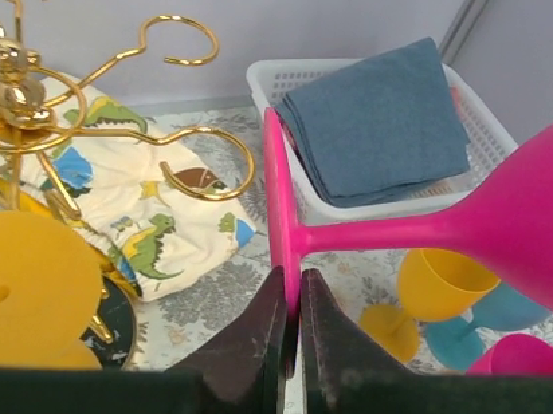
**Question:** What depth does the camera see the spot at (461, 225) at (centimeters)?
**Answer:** I'd say 14.5 cm.

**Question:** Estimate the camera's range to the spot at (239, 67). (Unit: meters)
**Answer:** 0.766 m or so.

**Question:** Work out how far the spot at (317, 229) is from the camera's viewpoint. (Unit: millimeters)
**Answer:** 149 mm.

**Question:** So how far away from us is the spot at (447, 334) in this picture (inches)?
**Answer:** 23.7 in, roughly.

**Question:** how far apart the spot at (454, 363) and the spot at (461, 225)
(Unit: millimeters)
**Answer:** Approximately 492 mm.

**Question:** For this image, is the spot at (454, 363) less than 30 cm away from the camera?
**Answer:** no

